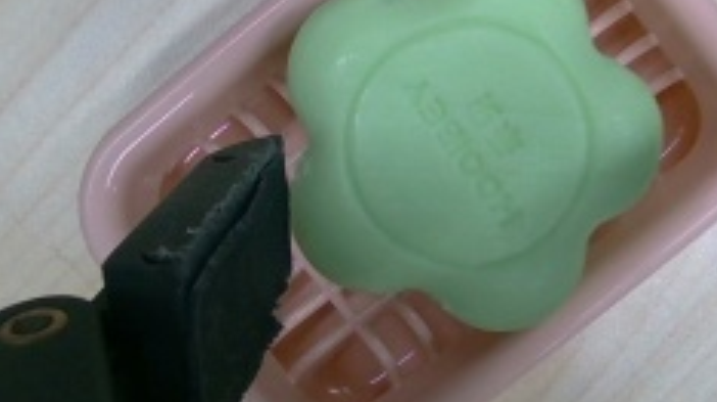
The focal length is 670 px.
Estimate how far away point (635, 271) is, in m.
0.126
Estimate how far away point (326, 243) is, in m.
0.107
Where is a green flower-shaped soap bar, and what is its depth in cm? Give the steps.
Pixel: (485, 130)
Edges: (312, 143), (661, 135)
Size in the image = sqrt((661 - 312)**2 + (143 - 135)**2) = 349 px
Actual size ~ 5.7 cm
Distance = focal length * actual size / size in the image = 670 * 5.7 / 349 = 10.9 cm
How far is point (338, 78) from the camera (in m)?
0.104
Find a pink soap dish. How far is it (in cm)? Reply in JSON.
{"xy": [381, 372], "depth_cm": 14.2}
